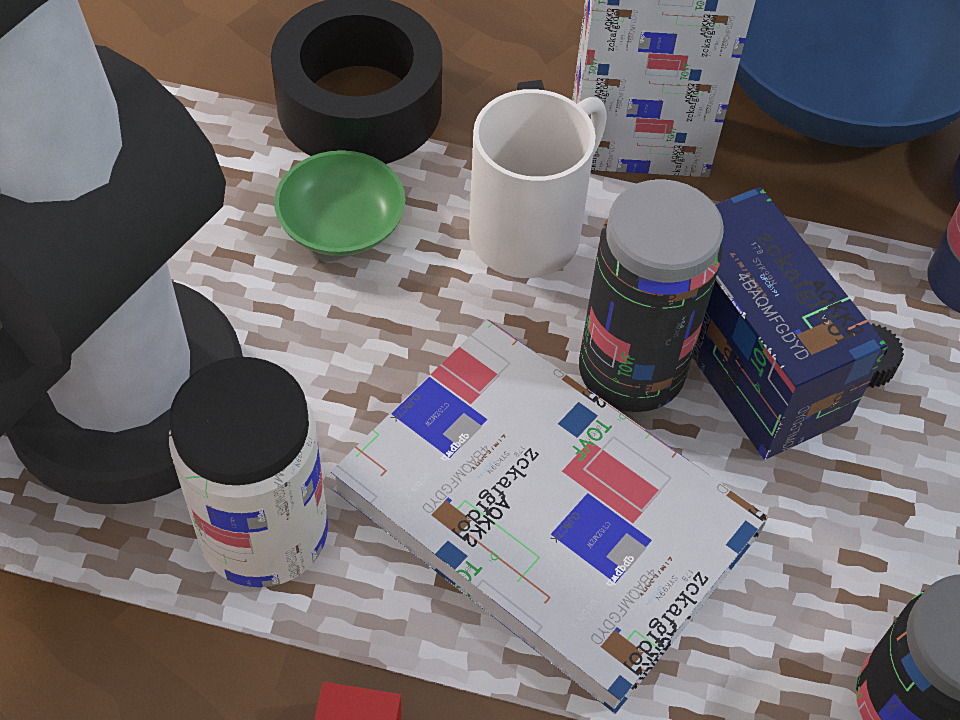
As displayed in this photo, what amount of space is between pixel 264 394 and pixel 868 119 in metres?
0.512

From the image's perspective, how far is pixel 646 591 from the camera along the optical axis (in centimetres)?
74.2

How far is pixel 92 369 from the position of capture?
0.715 m

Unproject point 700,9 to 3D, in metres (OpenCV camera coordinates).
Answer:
(0.130, -0.207, 0.811)

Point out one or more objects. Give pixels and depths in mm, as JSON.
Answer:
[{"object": "jar", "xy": [250, 470], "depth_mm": 651}]

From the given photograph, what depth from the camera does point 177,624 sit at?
74.7cm

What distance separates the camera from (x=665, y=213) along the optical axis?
2.383 ft

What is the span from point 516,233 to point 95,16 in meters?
0.380

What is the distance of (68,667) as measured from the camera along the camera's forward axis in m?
0.732

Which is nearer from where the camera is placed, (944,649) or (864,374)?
(944,649)

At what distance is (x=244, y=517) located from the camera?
682mm

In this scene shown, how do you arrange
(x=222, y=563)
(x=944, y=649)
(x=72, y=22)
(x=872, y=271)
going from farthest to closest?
(x=872, y=271) > (x=222, y=563) > (x=944, y=649) > (x=72, y=22)

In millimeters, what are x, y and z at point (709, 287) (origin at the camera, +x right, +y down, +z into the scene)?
(123, -39, 739)

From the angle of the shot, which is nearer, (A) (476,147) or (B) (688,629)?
(B) (688,629)

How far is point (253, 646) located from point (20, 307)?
230mm

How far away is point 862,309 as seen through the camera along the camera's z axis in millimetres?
877

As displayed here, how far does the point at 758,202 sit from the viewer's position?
81.5 cm

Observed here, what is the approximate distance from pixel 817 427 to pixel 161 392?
380 mm
